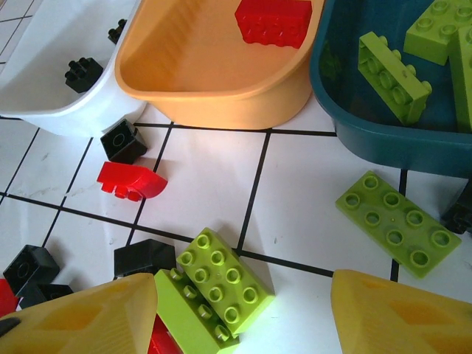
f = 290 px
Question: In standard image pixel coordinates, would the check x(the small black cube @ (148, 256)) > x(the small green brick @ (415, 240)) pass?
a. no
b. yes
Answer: a. no

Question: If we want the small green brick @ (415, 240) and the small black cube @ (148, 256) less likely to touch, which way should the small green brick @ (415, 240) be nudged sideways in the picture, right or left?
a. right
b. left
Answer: a. right

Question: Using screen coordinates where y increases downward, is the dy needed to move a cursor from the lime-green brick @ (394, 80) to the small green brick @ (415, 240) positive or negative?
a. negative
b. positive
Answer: b. positive

